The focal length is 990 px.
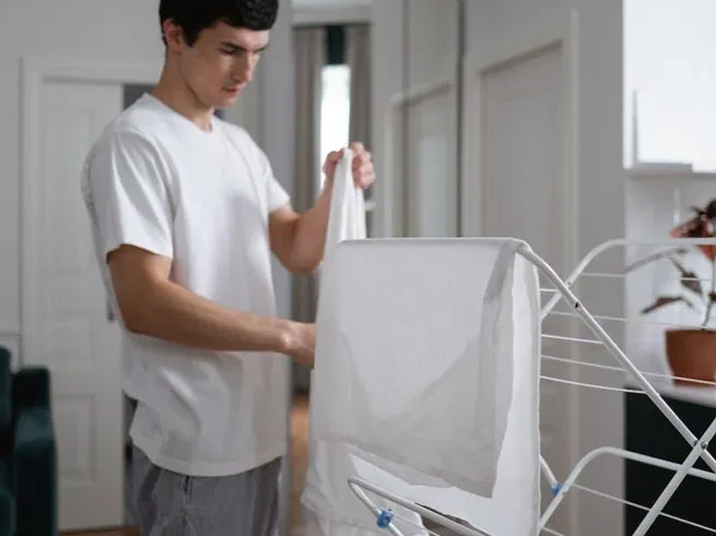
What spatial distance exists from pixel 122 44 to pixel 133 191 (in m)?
3.11

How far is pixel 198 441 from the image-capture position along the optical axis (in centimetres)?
168

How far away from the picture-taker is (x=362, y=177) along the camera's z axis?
75.1 inches

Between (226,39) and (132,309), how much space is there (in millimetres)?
488

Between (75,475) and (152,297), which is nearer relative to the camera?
(152,297)

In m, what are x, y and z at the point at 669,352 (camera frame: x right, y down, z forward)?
(0.96, 0.26, 3.00)

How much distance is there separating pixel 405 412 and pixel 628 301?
1.86 metres

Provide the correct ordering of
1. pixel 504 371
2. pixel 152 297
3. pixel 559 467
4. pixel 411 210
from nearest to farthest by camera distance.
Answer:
pixel 504 371 → pixel 152 297 → pixel 559 467 → pixel 411 210

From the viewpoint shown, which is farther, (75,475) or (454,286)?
(75,475)

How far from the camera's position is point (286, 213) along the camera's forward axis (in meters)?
2.07

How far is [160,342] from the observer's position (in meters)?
1.71

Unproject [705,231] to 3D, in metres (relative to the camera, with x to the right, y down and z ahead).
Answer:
(1.02, -0.11, 2.86)

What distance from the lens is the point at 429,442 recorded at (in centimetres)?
138

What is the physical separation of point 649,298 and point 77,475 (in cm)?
280

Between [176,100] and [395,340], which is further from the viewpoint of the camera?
[176,100]

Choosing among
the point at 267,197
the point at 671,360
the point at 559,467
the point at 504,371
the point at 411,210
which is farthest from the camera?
the point at 411,210

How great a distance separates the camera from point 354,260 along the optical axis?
5.09 ft

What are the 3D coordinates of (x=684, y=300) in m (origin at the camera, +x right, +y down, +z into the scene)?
(0.99, 0.10, 2.94)

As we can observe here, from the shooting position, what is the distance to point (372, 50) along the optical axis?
13.6ft

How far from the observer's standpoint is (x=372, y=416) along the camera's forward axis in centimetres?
148

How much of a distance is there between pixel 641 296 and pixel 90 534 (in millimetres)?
2785

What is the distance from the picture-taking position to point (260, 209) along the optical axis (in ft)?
6.01

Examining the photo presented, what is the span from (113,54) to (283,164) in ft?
3.14
